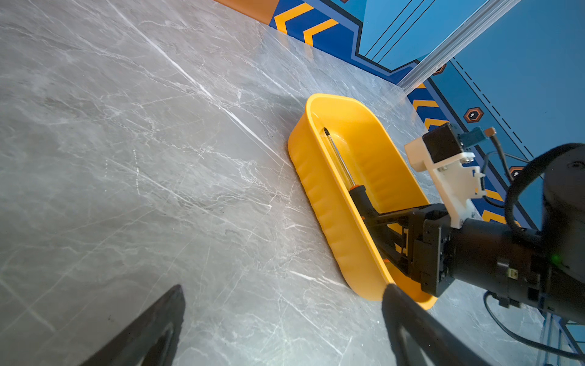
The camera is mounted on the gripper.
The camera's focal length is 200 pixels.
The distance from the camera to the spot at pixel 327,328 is 7.9 inches.
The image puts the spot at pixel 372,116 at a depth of 12.6 inches.
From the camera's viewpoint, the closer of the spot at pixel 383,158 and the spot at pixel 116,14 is the spot at pixel 116,14.
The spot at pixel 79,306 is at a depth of 4.9 inches.
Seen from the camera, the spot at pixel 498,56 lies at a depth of 23.2 inches.
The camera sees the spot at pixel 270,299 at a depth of 7.2 inches.
